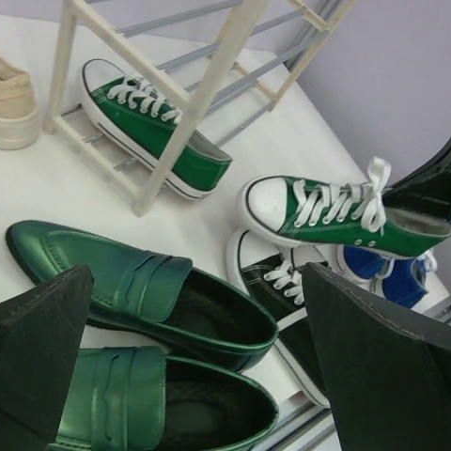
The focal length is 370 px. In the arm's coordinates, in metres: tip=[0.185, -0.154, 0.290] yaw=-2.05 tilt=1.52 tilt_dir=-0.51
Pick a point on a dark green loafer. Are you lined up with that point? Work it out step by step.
Dark green loafer: at (152, 295)
Going straight down, the gripper lands at: (95, 385)
Error right in the picture ≈ 0.038 m
Error up in the picture ≈ 0.082 m
Picture right, in the arm's axes = (cos(yaw), sin(yaw)) = (cos(-2.05), sin(-2.05)) = (-0.461, -0.887)
Picture up, in the arm's axes = (-sin(yaw), cos(yaw)) = (0.887, -0.461)
Move = error right × picture right + error up × picture up = 0.038 × (-0.461, -0.887) + 0.082 × (0.887, -0.461) = (0.055, -0.072) m
Target = tip + move = (0.185, -0.154) + (0.055, -0.072) = (0.240, -0.226) m
Distance to move = √(0.055² + (-0.072)²) = 0.091 m
Lined up (within 0.02 m)? 0.091 ≥ 0.02, so no
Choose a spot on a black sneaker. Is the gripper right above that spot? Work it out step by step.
Black sneaker: at (258, 270)
Going straight down, the gripper lands at: (95, 385)
Error right in the picture ≈ 0.192 m
Error up in the picture ≈ 0.167 m
Picture right, in the arm's axes = (cos(yaw), sin(yaw)) = (cos(-2.05), sin(-2.05)) = (-0.461, -0.887)
Picture up, in the arm's axes = (-sin(yaw), cos(yaw)) = (0.887, -0.461)
Move = error right × picture right + error up × picture up = 0.192 × (-0.461, -0.887) + 0.167 × (0.887, -0.461) = (0.060, -0.247) m
Target = tip + move = (0.185, -0.154) + (0.060, -0.247) = (0.245, -0.401) m
Distance to move = √(0.060² + (-0.247)²) = 0.254 m
Lined up (within 0.02 m)? 0.254 ≥ 0.02, so no
